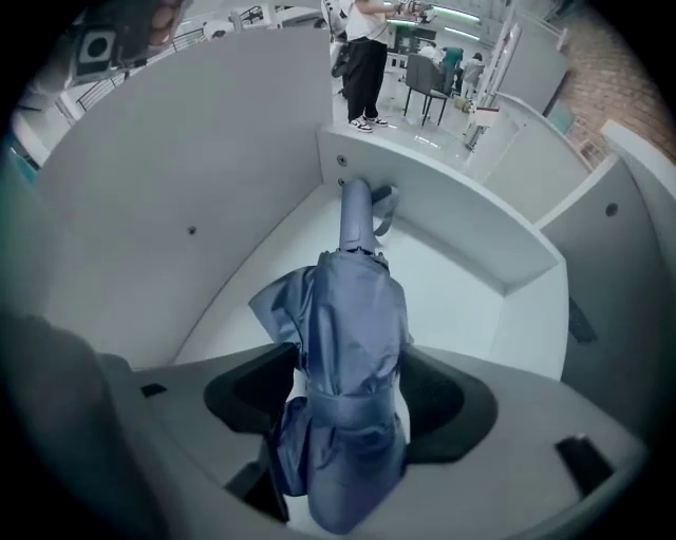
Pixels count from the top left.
Say how far pixel (398, 136) is from pixel (463, 160). [m] No need to be exact. -> 0.7 m.
Pixel (463, 160) — depth in m? No need to be exact. -> 1.3 m.
Please report the distance between the lens and pixel (398, 136). [m] No need to be exact. -> 1.4 m.
Work out how far pixel (464, 151) is from the camera's viewpoint. [m] No need to be exact. -> 1.4 m.
